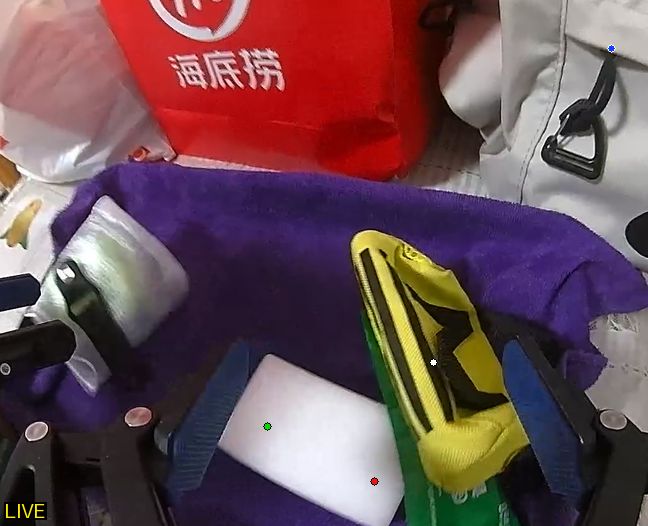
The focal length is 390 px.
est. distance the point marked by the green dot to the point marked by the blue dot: 22.1cm
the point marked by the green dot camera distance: 15.0cm
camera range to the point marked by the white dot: 12.1cm
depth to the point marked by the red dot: 13.2cm
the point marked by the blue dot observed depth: 11.3cm
